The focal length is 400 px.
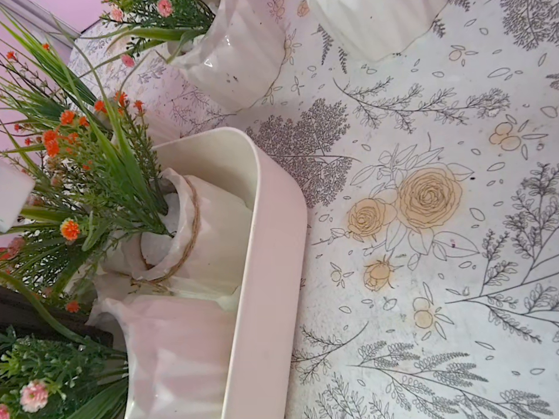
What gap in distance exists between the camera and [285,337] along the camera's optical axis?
10.68 inches

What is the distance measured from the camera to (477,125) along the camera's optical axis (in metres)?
0.265

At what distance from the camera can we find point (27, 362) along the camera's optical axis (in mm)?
164

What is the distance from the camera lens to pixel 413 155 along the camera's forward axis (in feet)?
0.932

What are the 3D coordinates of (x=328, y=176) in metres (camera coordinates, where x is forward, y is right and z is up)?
(0.320, 0.036, 0.023)

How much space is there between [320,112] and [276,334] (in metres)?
0.178

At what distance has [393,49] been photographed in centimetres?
31.3

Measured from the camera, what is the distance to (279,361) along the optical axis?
263 mm

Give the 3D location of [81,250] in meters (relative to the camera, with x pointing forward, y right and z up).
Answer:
(0.298, -0.159, -0.031)

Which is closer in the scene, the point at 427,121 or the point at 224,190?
the point at 427,121

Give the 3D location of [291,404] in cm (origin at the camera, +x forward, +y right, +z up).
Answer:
(27.8, 0.7, -13.0)

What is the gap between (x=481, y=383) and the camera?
8.69 inches

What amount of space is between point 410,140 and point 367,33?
0.077 m

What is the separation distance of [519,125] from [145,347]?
0.795ft

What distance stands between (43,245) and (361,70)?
0.279m

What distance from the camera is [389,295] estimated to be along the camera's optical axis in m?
0.263

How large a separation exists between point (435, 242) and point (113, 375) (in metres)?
0.204

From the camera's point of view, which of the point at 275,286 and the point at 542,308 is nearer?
the point at 542,308

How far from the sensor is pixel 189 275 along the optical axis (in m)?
0.292

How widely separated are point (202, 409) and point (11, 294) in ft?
0.391

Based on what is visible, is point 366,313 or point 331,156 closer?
point 366,313

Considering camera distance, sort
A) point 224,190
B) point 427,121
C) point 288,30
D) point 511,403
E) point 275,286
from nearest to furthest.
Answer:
point 511,403
point 275,286
point 427,121
point 224,190
point 288,30

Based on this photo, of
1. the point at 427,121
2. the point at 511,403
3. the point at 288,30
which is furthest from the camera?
the point at 288,30
